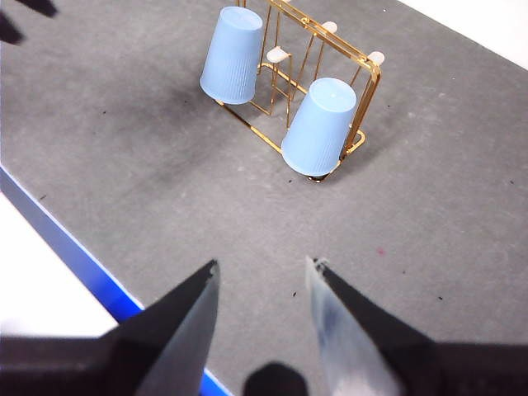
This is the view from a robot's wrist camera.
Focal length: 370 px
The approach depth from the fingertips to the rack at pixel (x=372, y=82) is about 33.0 cm.
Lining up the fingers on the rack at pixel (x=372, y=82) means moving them 11.8 cm to the right and 4.0 cm up.
